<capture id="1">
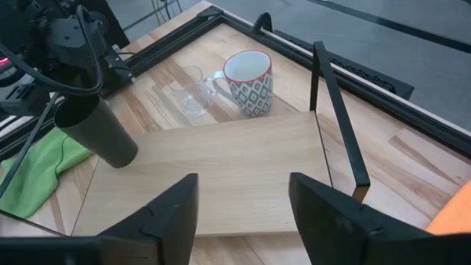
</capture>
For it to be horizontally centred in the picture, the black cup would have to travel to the right.
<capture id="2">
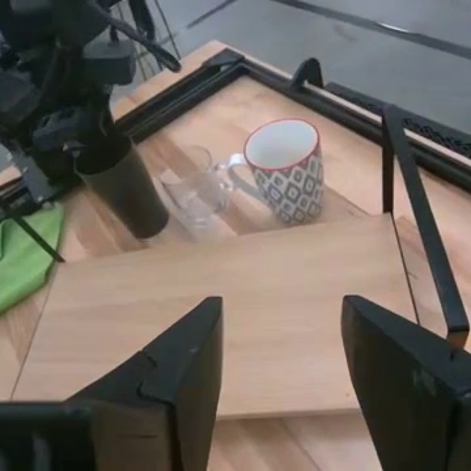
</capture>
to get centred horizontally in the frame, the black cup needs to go right.
